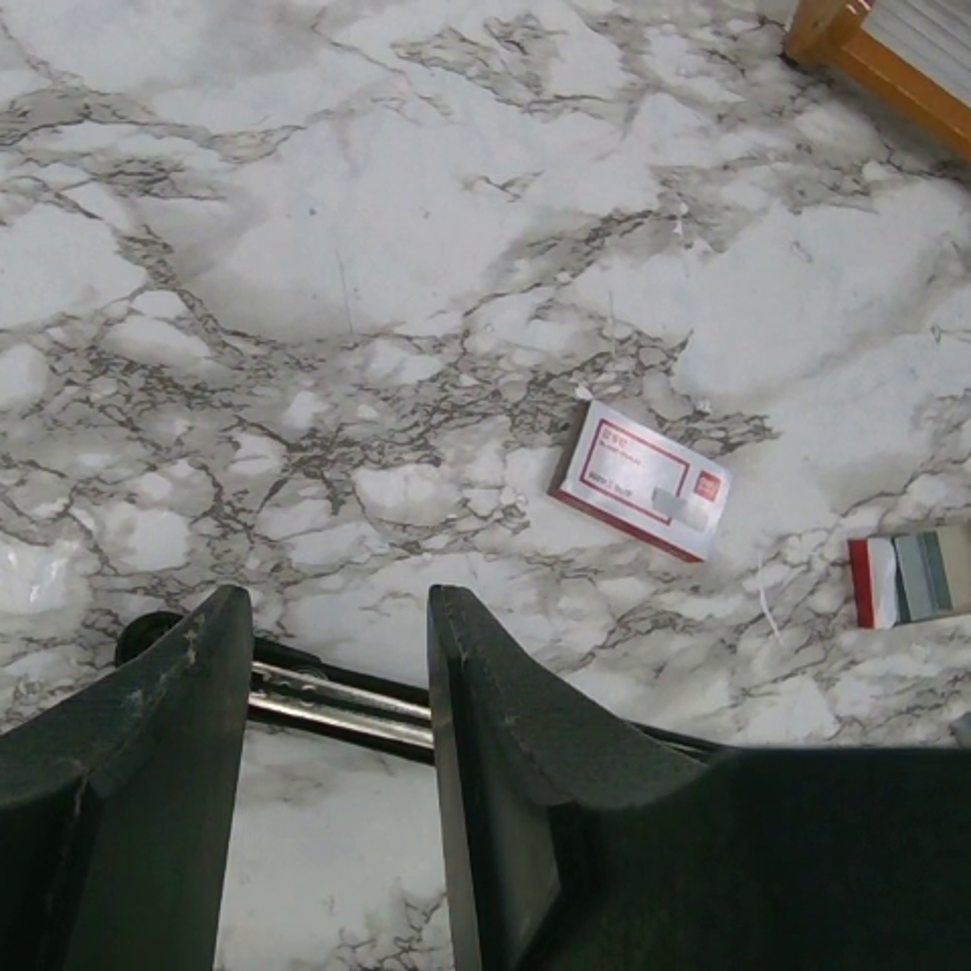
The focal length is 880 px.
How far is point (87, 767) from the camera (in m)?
0.073
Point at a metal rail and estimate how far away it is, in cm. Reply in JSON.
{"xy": [342, 698], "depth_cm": 28.1}
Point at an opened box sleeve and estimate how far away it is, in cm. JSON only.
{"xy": [931, 573], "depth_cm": 37.5}
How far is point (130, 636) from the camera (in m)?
0.267
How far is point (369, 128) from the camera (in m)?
0.330
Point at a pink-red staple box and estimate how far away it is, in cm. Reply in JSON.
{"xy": [646, 480], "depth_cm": 33.8}
